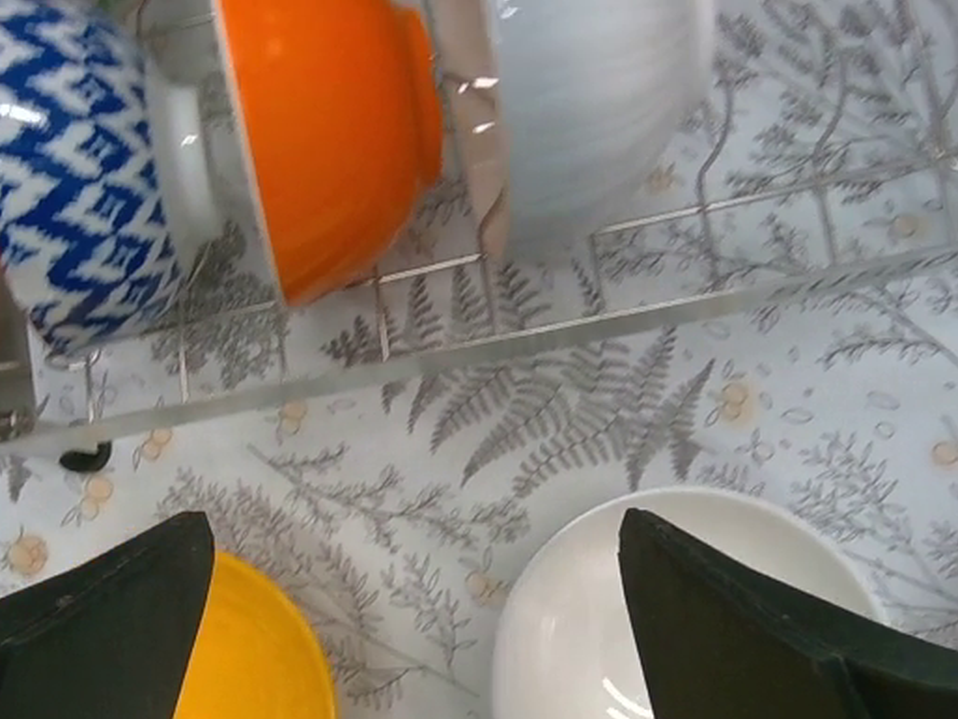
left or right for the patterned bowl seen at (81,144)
Left

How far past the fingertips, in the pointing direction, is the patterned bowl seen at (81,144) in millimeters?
102 mm

